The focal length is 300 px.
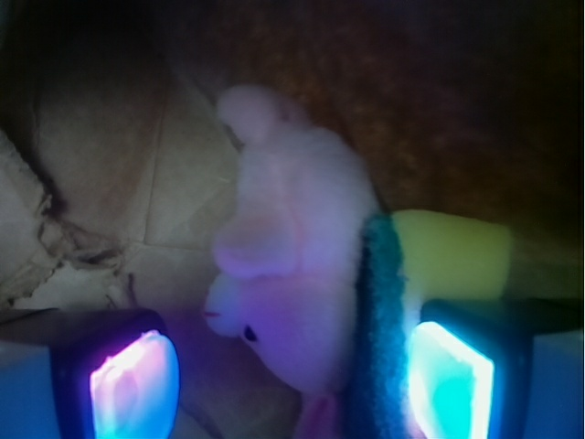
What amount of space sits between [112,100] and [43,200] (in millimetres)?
30

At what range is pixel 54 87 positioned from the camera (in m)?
0.069

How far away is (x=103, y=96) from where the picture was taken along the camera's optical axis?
75 millimetres

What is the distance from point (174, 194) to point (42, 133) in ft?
0.112

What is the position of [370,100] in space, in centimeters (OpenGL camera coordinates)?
(2.4, 3.2, -7.8)

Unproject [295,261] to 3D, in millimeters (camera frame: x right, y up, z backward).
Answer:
(4, -9, -75)

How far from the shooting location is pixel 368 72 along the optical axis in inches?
2.92

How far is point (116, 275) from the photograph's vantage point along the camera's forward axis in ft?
0.236

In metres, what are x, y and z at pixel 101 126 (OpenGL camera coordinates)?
(-0.045, 0.024, -0.074)

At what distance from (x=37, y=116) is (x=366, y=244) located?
0.285 ft

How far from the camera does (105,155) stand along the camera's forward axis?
0.241ft

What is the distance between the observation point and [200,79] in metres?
0.085

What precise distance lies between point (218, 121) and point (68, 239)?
50 mm

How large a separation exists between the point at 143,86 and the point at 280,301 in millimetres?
67

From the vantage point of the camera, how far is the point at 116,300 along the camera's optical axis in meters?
0.071

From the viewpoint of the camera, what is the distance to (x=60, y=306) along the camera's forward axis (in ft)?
0.221

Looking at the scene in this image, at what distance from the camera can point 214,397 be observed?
0.250ft
